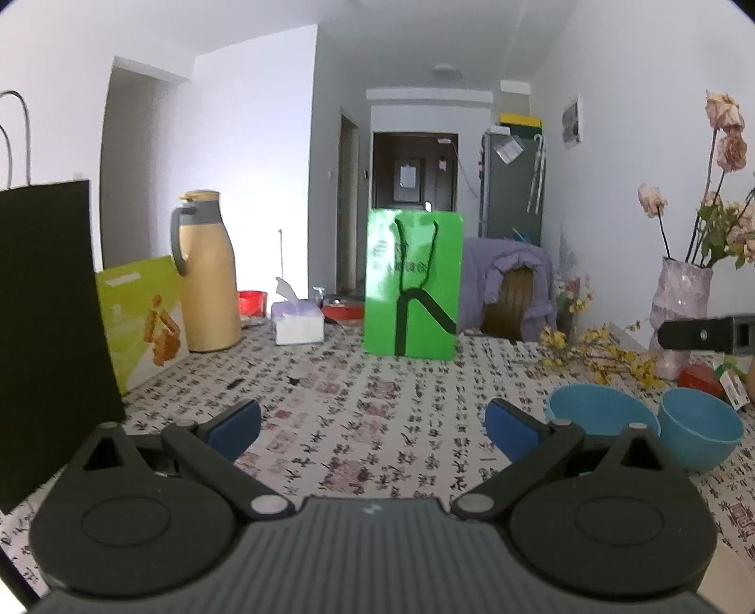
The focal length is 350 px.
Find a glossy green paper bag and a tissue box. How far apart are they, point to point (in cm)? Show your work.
Glossy green paper bag: at (413, 248), depth ≈ 65.5 cm
Tissue box: at (297, 322), depth ≈ 74.2 cm
Offset in the image plane ≈ 27.6 cm
Depth offset = 74.2 − 65.5 = 8.7 cm
Total distance = √(offset in the image plane² + depth offset²) = √(27.6² + 8.7²) = 28.9 cm
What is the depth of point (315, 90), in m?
2.73
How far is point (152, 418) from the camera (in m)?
0.44
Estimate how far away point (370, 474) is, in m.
0.38
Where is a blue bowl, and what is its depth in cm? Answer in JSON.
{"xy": [601, 410], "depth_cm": 40.7}
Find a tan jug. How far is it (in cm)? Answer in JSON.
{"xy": [200, 243], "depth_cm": 63.5}
